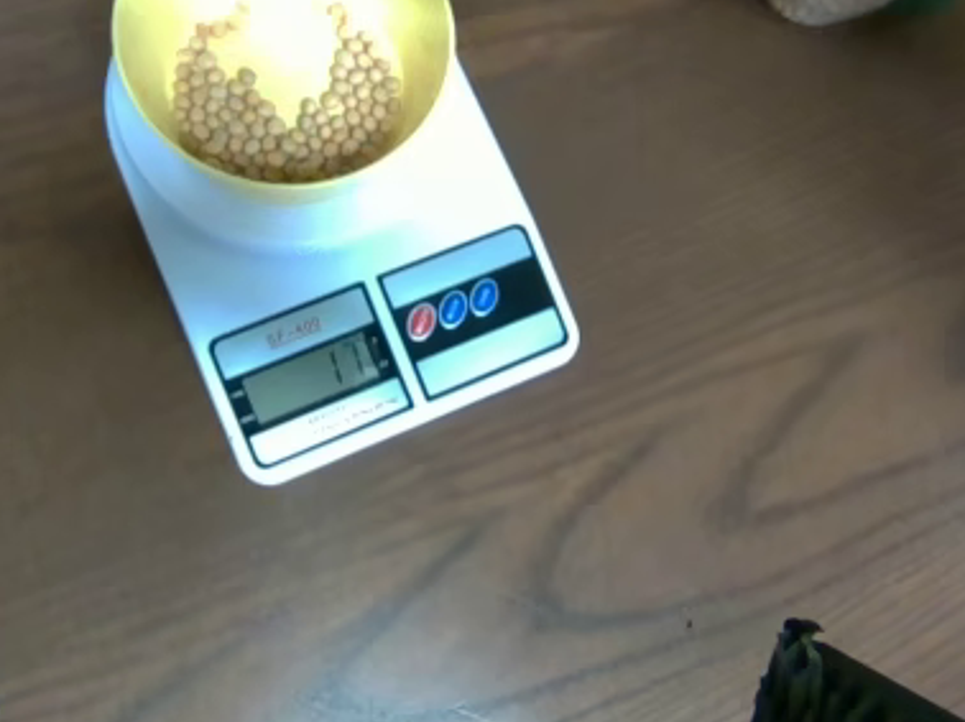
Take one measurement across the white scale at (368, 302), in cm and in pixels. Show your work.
Actual size ≈ 15.0 cm
Opposite edges: (168, 286), (498, 150)
Size in pixels = √((498 - 168)² + (286 - 150)²) = 357 px
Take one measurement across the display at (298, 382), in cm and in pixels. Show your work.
Actual size ≈ 5.2 cm
Opposite edges: (251, 402), (371, 352)
Size in pixels = √((371 - 251)² + (402 - 352)²) = 130 px
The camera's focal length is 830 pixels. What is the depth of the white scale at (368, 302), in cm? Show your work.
Depth = focal length · actual size / size in pixels = 830 · 15.0 / 357 = 34.9 cm
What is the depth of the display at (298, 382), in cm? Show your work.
Depth = focal length · actual size / size in pixels = 830 · 5.2 / 130 = 33.2 cm
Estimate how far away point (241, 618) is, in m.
0.329
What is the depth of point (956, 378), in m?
0.383
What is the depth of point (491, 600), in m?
0.341
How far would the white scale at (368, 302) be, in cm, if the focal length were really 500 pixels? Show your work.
Depth = focal length · actual size / size in pixels = 500 · 15.0 / 357 = 21.0 cm
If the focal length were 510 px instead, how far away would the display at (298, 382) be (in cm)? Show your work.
Depth = focal length · actual size / size in pixels = 510 · 5.2 / 130 = 20.4 cm
